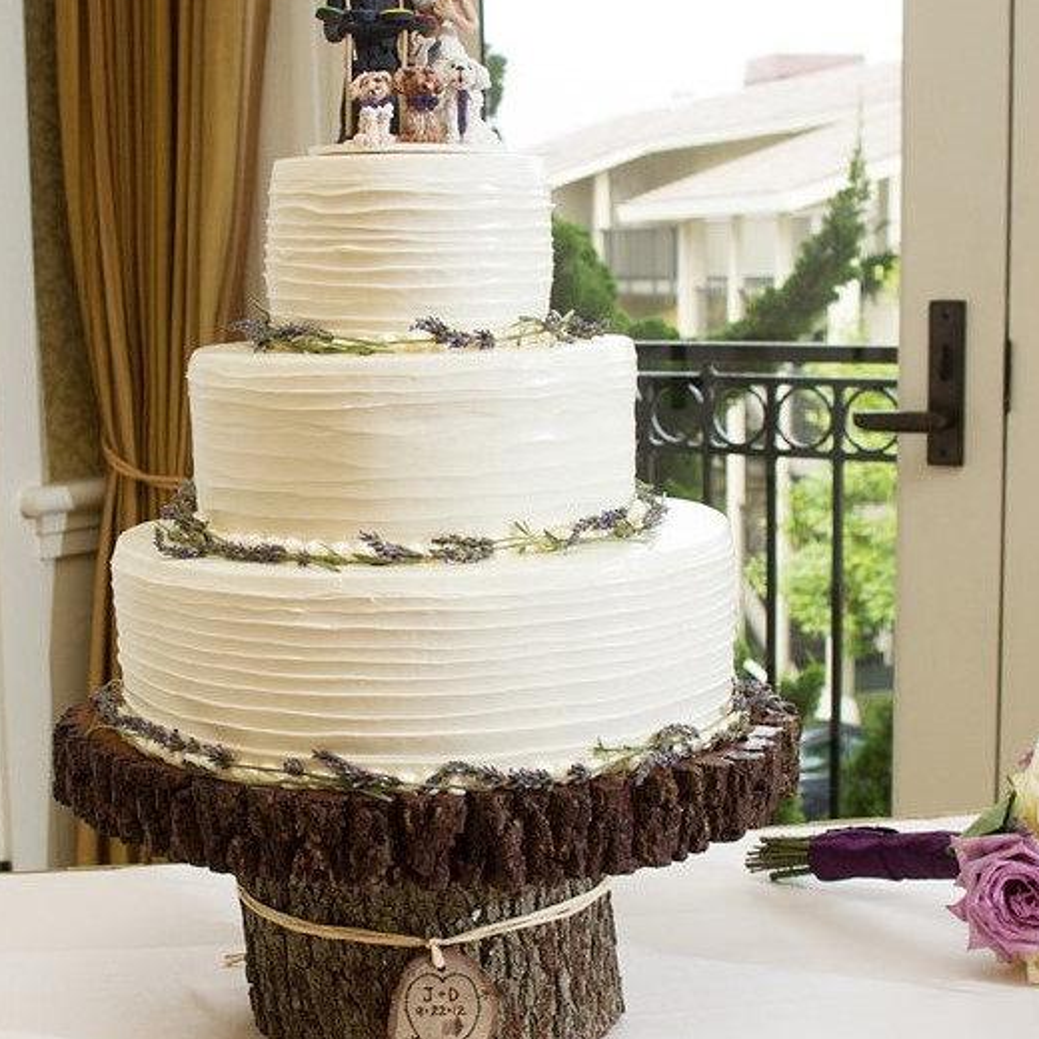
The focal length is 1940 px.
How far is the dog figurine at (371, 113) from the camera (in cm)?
132.6
